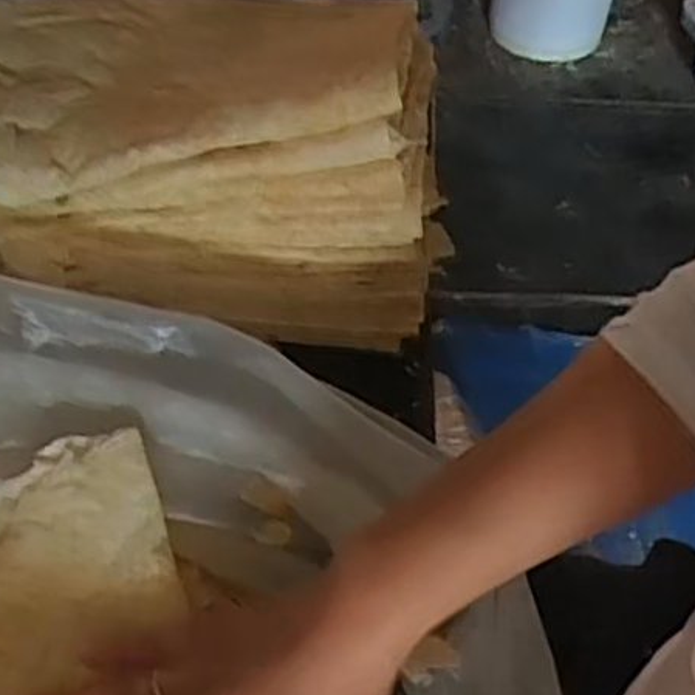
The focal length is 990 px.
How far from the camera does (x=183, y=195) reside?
542mm

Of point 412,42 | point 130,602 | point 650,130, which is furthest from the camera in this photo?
point 650,130

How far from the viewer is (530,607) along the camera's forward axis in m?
0.447

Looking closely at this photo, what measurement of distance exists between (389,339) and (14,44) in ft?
0.928

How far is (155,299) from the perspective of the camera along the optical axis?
60.4cm

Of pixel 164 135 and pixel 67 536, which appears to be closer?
pixel 67 536

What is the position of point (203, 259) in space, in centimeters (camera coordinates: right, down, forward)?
(-8.2, -5.0, 57.9)

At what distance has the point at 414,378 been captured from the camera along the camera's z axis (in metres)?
0.597

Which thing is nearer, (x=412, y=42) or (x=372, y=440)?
(x=372, y=440)

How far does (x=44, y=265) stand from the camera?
58.6cm

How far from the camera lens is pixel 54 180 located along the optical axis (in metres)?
0.542

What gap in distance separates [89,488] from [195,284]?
16.0cm

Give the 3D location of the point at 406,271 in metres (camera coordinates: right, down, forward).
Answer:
(0.034, -0.043, 0.571)

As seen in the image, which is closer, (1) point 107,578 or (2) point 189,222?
(1) point 107,578

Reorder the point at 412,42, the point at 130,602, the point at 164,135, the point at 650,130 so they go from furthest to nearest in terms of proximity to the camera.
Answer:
1. the point at 650,130
2. the point at 412,42
3. the point at 164,135
4. the point at 130,602

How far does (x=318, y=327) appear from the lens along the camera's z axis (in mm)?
611

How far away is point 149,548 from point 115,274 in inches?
7.15

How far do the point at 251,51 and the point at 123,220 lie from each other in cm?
12.2

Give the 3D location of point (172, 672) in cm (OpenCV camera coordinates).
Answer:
(-7.7, 14.4, 43.1)

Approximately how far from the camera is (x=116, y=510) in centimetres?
47.8

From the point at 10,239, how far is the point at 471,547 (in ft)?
1.079

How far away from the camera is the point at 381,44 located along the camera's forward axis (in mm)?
555

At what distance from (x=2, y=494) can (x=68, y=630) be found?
74 mm
